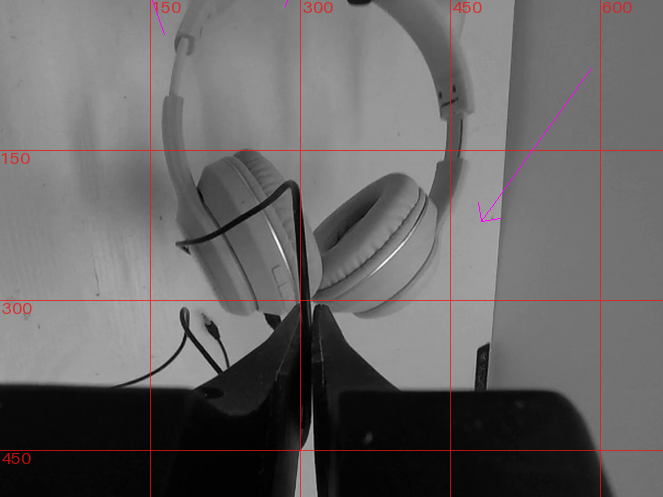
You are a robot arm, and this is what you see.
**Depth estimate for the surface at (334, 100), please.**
16.9 inches or so.

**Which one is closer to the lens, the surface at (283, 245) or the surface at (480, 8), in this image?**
The surface at (283, 245), I think.

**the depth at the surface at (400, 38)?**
18.3 inches or so.

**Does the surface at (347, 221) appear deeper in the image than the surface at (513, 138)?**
Nope.

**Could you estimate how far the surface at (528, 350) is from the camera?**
It's about 25.8 inches away.

